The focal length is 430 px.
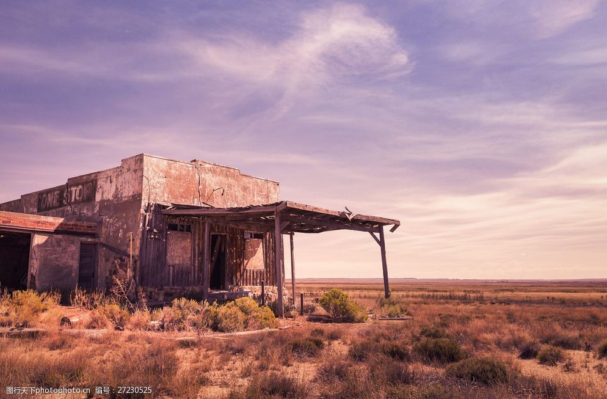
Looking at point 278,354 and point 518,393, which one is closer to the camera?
point 518,393

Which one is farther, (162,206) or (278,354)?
(162,206)

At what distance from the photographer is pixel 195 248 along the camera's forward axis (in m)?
16.8

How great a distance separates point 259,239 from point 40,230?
27.0 ft

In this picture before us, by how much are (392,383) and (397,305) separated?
1247cm

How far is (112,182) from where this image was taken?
16984 millimetres

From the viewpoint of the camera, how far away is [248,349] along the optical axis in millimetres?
8805

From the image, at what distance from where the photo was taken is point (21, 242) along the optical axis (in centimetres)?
1867

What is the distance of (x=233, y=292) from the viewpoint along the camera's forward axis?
16312mm

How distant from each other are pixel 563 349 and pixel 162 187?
13.8 m

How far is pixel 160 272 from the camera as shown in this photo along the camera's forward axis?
1586 centimetres

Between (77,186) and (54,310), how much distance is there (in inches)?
332

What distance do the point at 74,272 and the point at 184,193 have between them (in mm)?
4845

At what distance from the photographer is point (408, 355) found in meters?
8.51

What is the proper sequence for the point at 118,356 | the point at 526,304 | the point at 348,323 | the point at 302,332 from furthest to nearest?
the point at 526,304
the point at 348,323
the point at 302,332
the point at 118,356

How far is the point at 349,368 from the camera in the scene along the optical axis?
282 inches

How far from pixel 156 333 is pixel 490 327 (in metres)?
9.48

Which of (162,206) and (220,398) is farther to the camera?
(162,206)

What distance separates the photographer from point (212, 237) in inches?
754

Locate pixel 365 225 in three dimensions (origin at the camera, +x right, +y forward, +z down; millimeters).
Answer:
(2660, 18484, 1101)

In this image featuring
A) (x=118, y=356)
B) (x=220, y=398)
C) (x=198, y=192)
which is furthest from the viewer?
(x=198, y=192)

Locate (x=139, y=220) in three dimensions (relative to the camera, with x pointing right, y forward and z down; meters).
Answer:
(-5.97, 15.70, 0.78)

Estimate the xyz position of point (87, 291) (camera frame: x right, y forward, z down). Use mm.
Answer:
(-8038, 15992, 3401)
